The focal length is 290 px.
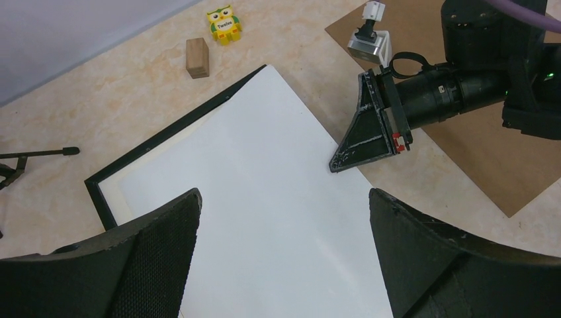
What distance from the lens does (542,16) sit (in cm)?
20.2

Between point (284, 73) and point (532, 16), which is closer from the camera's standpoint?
point (532, 16)

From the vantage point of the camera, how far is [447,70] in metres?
0.291

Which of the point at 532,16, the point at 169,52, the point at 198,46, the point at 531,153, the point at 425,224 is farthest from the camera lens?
the point at 169,52

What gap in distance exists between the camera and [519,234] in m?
0.369

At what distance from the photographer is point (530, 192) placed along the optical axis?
1.257 feet

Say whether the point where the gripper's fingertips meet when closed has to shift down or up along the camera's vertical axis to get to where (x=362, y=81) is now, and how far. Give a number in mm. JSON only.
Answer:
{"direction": "up", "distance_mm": 108}

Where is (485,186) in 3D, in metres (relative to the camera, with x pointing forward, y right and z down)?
(0.391, 0.276, 0.038)

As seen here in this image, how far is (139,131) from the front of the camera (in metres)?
0.468

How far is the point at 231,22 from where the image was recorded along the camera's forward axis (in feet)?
1.639

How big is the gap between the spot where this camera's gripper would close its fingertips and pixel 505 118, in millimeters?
250

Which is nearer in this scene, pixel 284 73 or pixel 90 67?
pixel 284 73

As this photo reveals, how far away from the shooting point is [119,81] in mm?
504

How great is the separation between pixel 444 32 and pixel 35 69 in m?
0.650

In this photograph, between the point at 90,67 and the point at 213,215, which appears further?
the point at 90,67

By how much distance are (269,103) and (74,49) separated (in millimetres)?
385

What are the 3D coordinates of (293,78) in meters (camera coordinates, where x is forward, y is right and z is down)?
(0.475, 0.014, -0.134)

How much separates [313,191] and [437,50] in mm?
313

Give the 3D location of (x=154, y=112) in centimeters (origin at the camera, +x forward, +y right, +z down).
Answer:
(47.6, -21.9, -7.7)

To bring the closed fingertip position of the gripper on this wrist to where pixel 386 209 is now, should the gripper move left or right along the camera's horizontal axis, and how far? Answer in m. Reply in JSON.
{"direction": "right", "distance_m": 0.044}

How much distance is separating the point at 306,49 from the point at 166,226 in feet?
1.472

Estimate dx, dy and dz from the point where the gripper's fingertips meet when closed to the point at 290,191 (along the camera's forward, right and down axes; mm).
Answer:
(264, 7, 27)

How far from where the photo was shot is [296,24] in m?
0.510

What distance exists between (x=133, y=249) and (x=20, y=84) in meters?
0.638

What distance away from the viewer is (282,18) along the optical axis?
1.696ft

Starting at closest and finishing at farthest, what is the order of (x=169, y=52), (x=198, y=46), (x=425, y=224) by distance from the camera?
(x=425, y=224) → (x=198, y=46) → (x=169, y=52)

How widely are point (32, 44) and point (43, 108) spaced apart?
0.106m
